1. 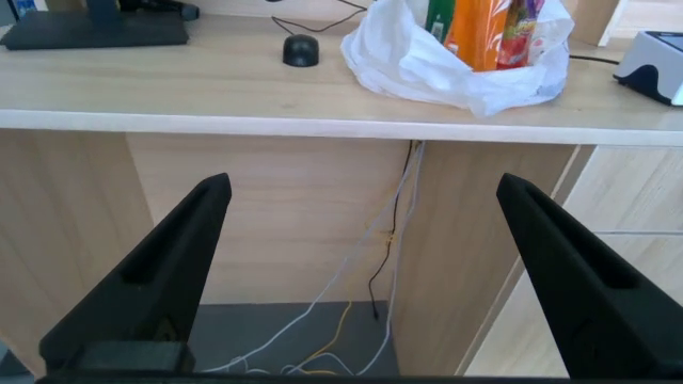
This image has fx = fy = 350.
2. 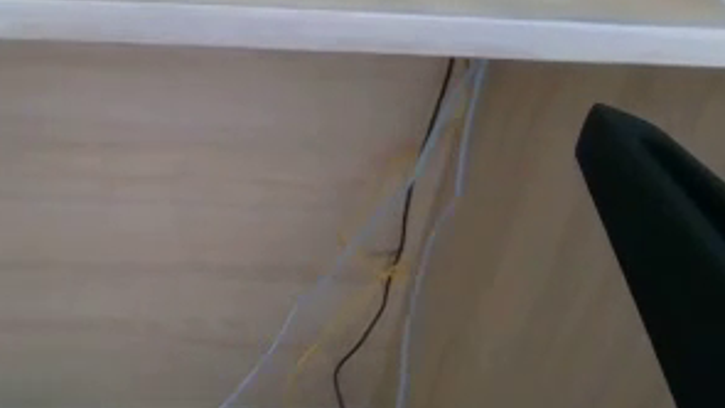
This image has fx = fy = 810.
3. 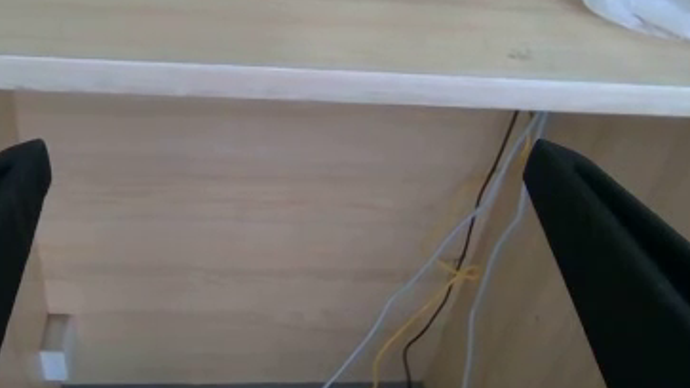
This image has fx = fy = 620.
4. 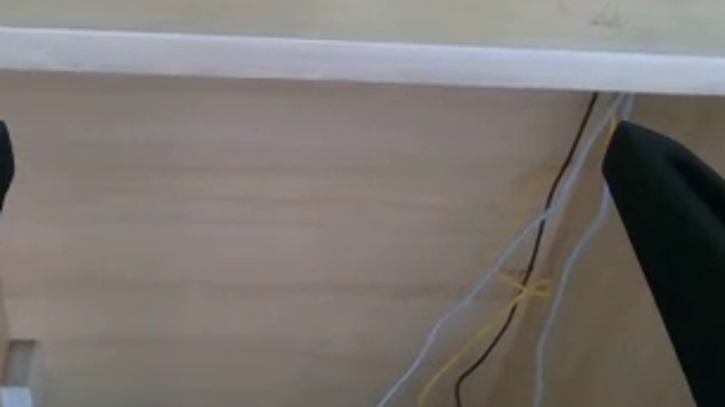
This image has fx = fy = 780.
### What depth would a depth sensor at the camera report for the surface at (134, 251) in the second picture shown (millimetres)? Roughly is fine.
approx. 1017 mm

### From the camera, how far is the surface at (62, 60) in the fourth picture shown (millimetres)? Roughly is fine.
approx. 285 mm

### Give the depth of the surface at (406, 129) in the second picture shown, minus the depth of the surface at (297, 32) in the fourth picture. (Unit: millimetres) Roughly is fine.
649 mm

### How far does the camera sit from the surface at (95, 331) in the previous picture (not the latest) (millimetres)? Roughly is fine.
approx. 1099 mm

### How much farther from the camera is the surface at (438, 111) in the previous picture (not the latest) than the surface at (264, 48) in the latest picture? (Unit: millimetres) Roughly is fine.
621 mm

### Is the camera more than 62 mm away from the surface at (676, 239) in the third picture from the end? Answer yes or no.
yes

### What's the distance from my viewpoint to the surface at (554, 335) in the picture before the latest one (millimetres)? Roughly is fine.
approx. 913 mm

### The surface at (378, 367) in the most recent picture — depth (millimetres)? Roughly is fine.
approx. 1216 mm

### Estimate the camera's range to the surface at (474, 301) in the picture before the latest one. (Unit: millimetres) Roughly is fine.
approx. 1113 mm

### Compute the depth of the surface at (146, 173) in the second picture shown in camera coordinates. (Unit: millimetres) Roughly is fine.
approx. 932 mm

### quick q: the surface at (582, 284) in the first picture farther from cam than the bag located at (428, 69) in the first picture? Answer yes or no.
no

